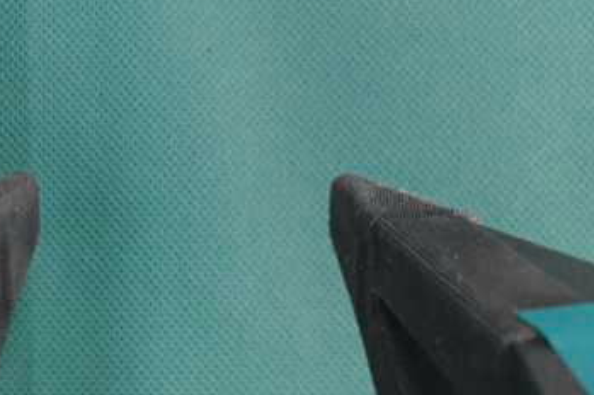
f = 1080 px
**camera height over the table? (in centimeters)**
21.8 centimeters

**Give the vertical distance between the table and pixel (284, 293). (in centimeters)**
0.0 centimeters

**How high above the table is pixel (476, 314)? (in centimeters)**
14.0 centimeters

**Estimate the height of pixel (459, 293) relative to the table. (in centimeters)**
13.6 centimeters

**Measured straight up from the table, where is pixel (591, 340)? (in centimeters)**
14.9 centimeters

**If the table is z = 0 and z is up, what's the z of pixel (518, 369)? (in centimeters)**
14.9 centimeters

